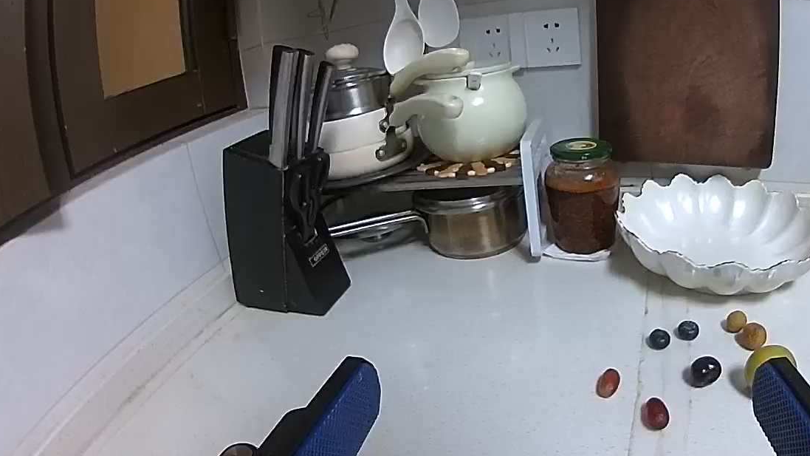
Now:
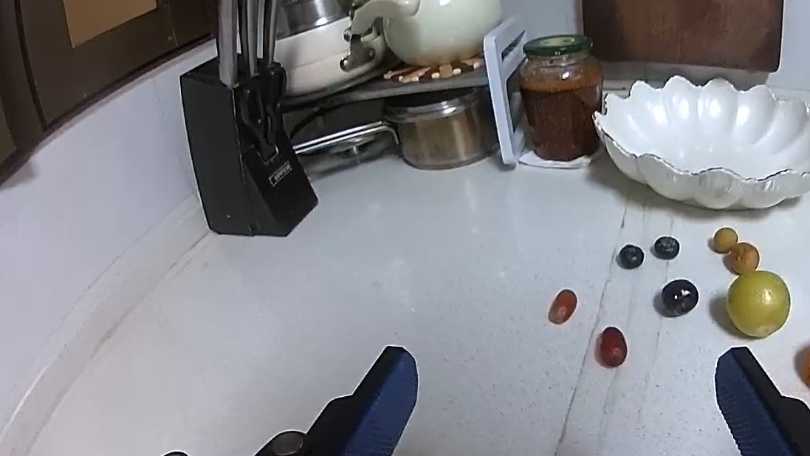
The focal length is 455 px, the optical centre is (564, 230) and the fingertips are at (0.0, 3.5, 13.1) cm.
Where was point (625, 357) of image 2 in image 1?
[668, 421]
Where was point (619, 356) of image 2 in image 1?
[663, 421]
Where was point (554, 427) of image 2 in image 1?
out of view
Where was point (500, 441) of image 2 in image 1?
out of view
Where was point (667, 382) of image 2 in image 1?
[702, 439]
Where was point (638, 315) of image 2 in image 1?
[670, 387]
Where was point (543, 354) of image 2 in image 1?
[595, 423]
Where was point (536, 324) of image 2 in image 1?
[585, 399]
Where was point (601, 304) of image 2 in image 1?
[639, 379]
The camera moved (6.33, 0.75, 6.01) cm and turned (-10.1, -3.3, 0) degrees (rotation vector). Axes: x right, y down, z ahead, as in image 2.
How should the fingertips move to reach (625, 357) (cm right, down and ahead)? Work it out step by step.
In image 1: (668, 421)
Lens distortion: too large to triangulate
Depth by eye ≈ 30.4 cm
Right of the camera ≈ 4.2 cm
Down from the camera ≈ 8.8 cm
From the fingertips = (right, down, depth) - fingertips = (4.2, 8.8, 30.4) - (0.0, 3.5, 13.1) = (4.2, 5.3, 17.3) cm
Would the fingertips close on that exact spot? no
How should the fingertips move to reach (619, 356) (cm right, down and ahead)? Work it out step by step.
In image 1: (663, 421)
Lens distortion: too large to triangulate
Depth by eye ≈ 30.1 cm
Right of the camera ≈ 3.7 cm
Down from the camera ≈ 8.6 cm
From the fingertips = (right, down, depth) - fingertips = (3.7, 8.6, 30.1) - (0.0, 3.5, 13.1) = (3.7, 5.1, 17.0) cm
Would the fingertips close on that exact spot? no
